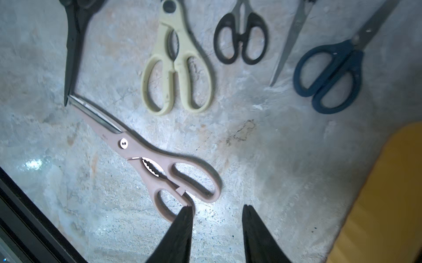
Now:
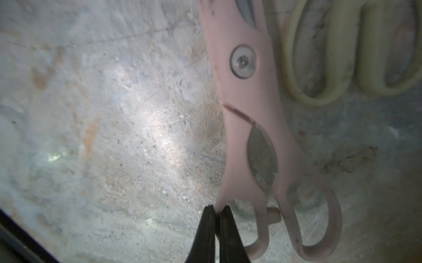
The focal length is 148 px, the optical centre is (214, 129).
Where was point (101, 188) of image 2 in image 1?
[103, 194]
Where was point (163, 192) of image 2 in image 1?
[137, 187]
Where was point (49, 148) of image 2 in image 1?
[76, 176]
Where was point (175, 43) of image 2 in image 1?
[124, 105]
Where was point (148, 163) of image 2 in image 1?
[125, 170]
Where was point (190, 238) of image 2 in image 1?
[161, 218]
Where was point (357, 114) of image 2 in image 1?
[228, 105]
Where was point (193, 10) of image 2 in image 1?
[128, 90]
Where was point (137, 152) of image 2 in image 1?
[118, 165]
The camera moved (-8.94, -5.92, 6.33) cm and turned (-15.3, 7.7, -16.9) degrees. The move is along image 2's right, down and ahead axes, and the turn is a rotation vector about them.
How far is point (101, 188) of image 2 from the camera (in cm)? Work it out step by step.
In image 1: (103, 194)
Lens distortion: small
Corrected for the turn = (103, 194) rotated by (15.3, -7.7, 16.9) degrees = (66, 117)
Shift in y = 117 − 188 = -71 px
Pixels from centre = 117 − 129 = -12 px
Depth = (focal length × move down − pixels from centre × move ahead) / shift = (148 × (-5.92) − (-12) × 6.33) / (-71) = (-876.16 − (-75.96)) / (-71) = -800.2 / (-71) = 11.3 cm
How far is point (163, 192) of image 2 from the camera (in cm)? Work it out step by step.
In image 1: (137, 187)
Lens distortion: small
Corrected for the turn = (137, 187) rotated by (15.3, -7.7, 16.9) degrees = (106, 120)
Shift in y = 120 − 192 = -72 px
Pixels from centre = 120 − 129 = -9 px
Depth = (focal length × move down − pixels from centre × move ahead) / shift = (148 × (-5.92) − (-9) × 6.33) / (-72) = (-876.16 − (-56.97)) / (-72) = -819.19 / (-72) = 11.4 cm
